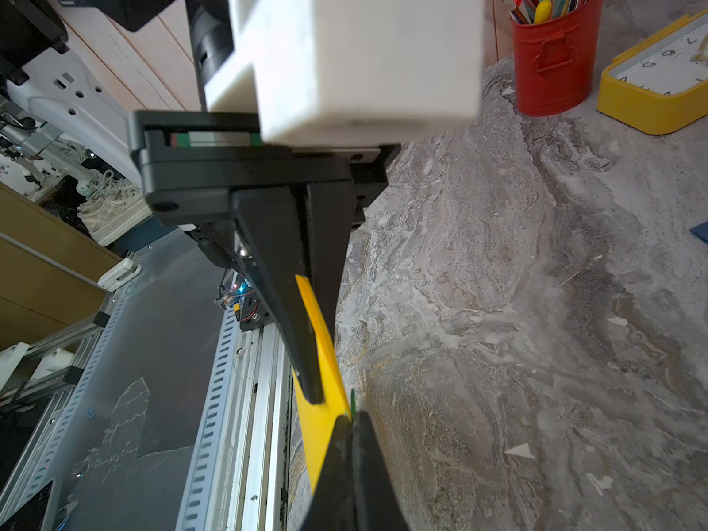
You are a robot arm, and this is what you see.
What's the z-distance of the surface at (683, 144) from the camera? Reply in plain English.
The distance between the lens and the surface at (683, 144) is 307mm.
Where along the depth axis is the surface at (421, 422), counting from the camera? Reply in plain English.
From the lens, the surface at (421, 422) is about 282mm away.
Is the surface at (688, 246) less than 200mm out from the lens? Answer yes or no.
No
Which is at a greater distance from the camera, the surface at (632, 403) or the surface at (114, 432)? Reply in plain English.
In terms of distance to the camera, between the surface at (632, 403) and the surface at (114, 432) the larger belongs to the surface at (114, 432).
